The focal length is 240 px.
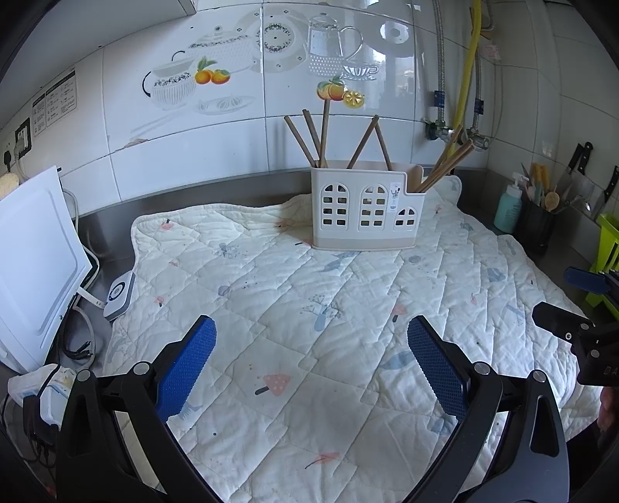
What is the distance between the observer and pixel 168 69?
0.28 metres

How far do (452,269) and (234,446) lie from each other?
39.5 cm

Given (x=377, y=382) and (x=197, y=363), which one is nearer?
(x=197, y=363)

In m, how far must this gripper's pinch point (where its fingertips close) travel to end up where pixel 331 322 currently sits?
0.16

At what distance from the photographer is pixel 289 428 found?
0.558 feet

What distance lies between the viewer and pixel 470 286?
312 mm

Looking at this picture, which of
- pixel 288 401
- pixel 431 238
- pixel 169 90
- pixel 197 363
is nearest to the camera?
pixel 197 363

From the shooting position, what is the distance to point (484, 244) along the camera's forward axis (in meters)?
0.41

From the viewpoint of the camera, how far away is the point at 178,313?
0.28m

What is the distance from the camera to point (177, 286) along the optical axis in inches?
12.95

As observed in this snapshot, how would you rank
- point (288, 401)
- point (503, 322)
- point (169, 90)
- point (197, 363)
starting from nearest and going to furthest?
point (197, 363)
point (288, 401)
point (503, 322)
point (169, 90)

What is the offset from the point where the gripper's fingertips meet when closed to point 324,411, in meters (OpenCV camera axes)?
(0.012, 0.115, 0.054)

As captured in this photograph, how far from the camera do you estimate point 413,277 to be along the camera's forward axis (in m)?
0.34

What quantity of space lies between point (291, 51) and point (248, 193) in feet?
0.95

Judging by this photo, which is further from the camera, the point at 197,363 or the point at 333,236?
the point at 333,236

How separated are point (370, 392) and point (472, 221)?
0.50m

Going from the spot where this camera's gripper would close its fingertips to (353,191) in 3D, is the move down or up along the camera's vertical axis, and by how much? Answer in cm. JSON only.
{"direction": "up", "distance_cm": 12.4}

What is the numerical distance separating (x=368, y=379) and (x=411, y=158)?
19.28 inches

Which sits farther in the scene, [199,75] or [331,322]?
[199,75]

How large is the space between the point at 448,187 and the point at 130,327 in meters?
0.72

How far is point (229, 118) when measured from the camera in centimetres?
36.7

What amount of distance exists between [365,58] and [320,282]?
440 millimetres

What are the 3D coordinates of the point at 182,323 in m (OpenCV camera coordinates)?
(-0.169, 0.096, 0.270)

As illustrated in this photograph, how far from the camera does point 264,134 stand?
402mm

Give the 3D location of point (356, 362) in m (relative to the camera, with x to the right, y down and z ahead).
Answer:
(0.047, 0.119, 0.229)

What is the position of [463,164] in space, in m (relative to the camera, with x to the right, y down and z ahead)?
(0.429, -0.241, 0.542)

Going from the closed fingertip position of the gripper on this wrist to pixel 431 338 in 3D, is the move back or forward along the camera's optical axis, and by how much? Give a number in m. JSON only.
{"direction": "back", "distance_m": 0.045}
